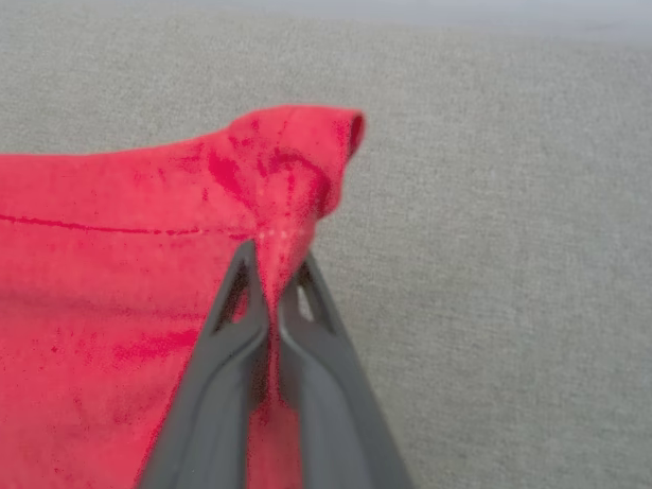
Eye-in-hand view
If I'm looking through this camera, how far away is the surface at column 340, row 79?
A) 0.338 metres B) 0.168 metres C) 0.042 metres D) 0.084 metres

A) 0.338 metres

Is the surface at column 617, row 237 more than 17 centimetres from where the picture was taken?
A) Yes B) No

A) Yes

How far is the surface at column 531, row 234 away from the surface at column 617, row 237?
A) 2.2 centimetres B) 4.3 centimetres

B) 4.3 centimetres

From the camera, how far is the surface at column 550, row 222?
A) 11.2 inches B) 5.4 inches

A) 11.2 inches

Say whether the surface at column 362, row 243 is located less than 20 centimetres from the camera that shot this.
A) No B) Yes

A) No

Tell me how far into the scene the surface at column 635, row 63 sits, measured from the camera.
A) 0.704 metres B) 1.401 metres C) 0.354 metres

C) 0.354 metres

